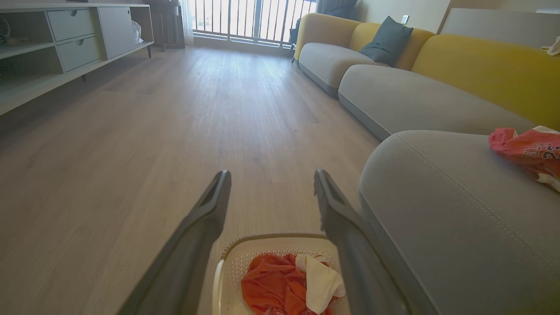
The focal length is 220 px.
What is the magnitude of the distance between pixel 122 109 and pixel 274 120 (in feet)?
2.80

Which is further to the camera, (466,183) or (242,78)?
(242,78)

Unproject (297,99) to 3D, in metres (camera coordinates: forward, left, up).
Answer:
(1.713, -0.151, 0.414)

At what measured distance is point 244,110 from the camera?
139.2 centimetres

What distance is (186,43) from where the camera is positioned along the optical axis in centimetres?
280.2

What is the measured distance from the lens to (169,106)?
50.66 inches

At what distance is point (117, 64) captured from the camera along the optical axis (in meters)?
1.81

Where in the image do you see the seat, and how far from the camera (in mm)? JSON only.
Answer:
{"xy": [437, 210], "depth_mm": 446}

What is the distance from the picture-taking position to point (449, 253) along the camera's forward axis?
40.9 centimetres

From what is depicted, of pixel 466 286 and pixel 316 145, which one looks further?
pixel 316 145

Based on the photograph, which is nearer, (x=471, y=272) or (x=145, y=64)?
(x=471, y=272)

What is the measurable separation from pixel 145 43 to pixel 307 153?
186.7 centimetres

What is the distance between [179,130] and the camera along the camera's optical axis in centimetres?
107.4

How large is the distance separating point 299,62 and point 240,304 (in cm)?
251.2

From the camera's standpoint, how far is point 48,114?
101.5 cm

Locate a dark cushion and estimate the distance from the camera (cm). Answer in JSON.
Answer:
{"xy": [386, 41], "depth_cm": 171.9}

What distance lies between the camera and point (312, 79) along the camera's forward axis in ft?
7.15

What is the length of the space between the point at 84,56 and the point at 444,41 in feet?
7.30

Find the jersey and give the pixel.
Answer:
[525, 146]

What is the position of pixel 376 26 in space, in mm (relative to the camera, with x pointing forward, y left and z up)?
(2064, -957, 1216)
